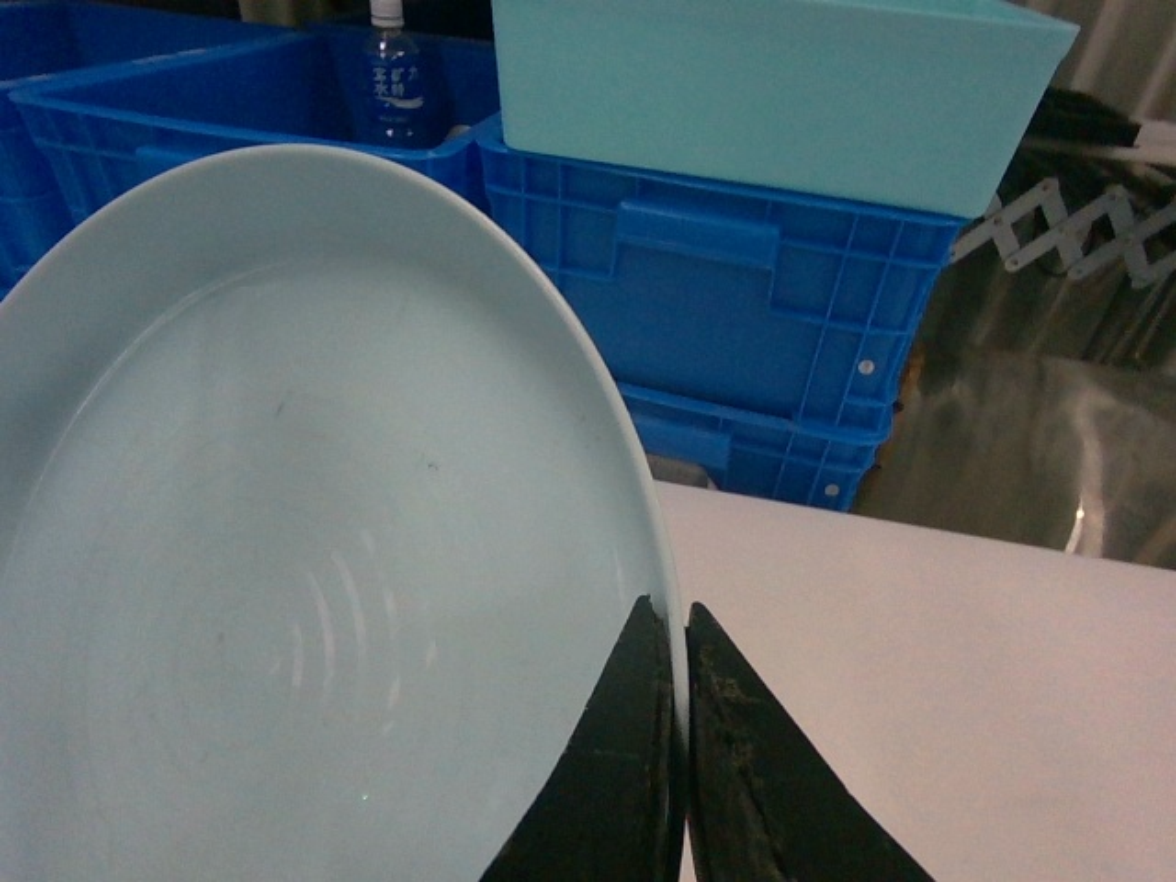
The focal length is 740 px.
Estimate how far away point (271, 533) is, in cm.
13.6
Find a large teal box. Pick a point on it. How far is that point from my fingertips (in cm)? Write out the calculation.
Where the fingertips would meet: pixel (663, 624), depth ~ 10.1 cm
Large teal box: pixel (888, 101), depth ~ 40.4 cm
Ahead = object depth - fingertip depth = 40.4 - 10.1 = 30.3 cm
Right of the fingertips ~ 15.2 cm
Down from the fingertips ~ -22.0 cm
Straight-line distance = sqrt(ahead**2 + right**2 + down**2) = sqrt(30.3**2 + 15.2**2 + (-22.0)**2) = 40.4 cm
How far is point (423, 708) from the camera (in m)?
0.118
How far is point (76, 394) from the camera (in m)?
0.151
